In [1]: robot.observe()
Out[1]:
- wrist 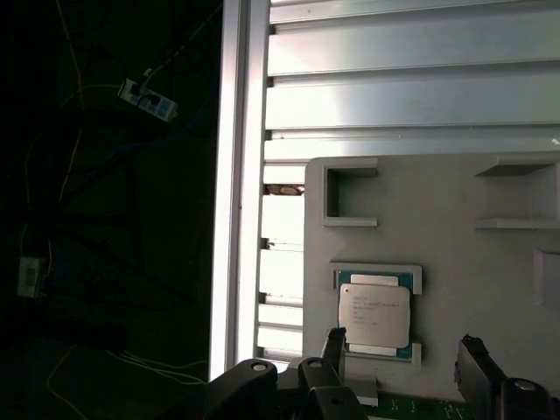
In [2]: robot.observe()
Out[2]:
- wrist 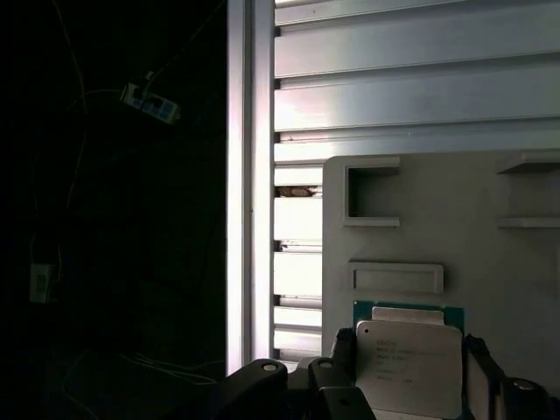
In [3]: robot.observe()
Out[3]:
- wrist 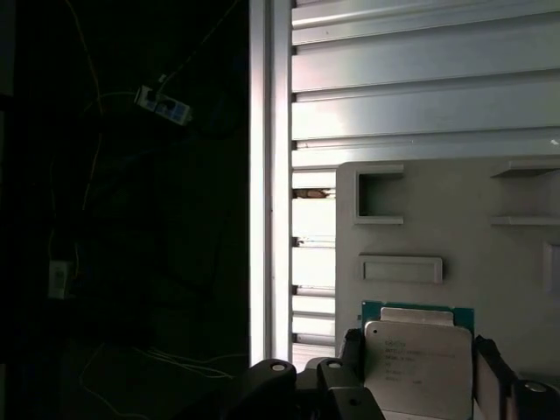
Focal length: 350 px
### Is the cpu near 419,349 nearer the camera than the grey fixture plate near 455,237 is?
yes

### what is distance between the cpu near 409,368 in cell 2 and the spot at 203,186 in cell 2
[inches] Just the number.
38.4

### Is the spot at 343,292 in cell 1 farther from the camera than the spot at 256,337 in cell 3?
no

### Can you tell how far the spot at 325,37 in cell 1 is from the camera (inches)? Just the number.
9.4

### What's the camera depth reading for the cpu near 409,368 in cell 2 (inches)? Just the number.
5.3

